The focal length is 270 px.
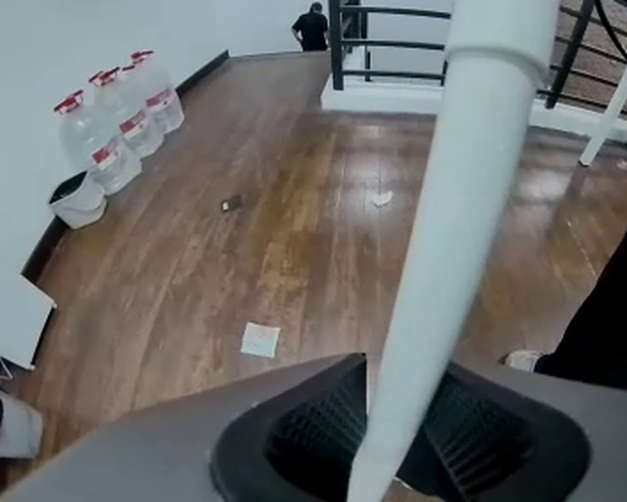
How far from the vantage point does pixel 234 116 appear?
5.314 feet

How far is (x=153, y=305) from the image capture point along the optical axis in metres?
0.932

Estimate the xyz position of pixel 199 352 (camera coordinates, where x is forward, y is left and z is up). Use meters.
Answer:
(0.814, 0.352, -0.304)

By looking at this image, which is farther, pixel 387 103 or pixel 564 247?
pixel 387 103

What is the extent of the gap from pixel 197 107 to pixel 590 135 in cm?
284.1

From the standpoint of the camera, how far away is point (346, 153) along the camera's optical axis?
1238 mm

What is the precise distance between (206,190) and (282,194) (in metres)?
0.374

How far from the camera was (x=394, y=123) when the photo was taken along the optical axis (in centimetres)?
135.4

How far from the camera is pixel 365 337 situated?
29.42 inches

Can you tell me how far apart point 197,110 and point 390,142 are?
139.5 centimetres

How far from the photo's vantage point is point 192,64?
1994mm

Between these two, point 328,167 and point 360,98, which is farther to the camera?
point 360,98

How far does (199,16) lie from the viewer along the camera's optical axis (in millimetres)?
1864

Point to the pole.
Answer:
[463, 126]

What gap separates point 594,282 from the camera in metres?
0.641

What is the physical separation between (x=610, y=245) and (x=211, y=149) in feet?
6.586

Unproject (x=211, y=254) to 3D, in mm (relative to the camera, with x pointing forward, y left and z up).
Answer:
(1013, 375, -16)

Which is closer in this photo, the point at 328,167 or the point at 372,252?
the point at 372,252
